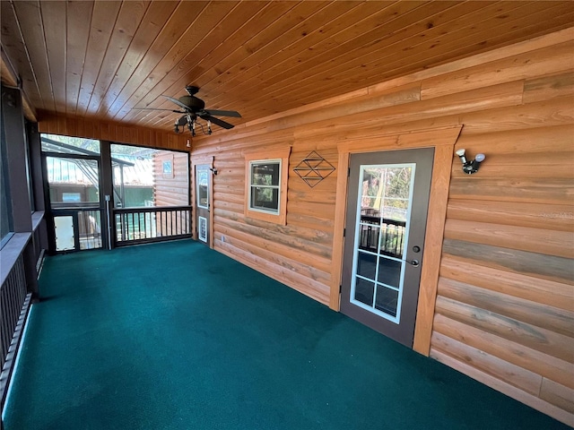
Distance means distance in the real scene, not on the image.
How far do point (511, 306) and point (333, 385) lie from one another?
1.52 metres

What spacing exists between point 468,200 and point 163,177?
8434mm

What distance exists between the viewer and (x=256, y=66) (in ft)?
7.61

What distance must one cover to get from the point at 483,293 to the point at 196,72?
3303mm

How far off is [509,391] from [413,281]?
101cm

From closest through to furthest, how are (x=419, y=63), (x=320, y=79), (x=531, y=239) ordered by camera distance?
1. (x=531, y=239)
2. (x=419, y=63)
3. (x=320, y=79)

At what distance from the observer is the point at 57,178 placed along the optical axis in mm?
4871

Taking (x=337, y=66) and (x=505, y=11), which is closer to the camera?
(x=505, y=11)

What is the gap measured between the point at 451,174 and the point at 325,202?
1.46 metres

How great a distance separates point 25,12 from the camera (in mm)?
1646

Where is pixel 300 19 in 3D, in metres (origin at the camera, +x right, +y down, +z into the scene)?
(0.09, -1.30, 1.62)

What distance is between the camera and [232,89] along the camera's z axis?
289 cm

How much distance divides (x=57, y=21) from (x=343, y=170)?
9.03 feet

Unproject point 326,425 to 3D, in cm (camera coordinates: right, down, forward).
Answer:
(27, 143, 167)

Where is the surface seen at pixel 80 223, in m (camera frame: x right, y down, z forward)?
(-4.39, 0.18, 5.20)

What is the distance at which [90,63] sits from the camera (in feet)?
7.81

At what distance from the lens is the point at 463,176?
2068 mm

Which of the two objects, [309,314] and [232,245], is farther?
[232,245]

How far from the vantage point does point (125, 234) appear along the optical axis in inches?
227

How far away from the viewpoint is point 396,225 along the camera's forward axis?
2.55 meters

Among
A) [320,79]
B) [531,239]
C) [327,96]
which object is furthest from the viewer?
[327,96]

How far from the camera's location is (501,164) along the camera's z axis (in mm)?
1889

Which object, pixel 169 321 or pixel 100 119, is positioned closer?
pixel 169 321
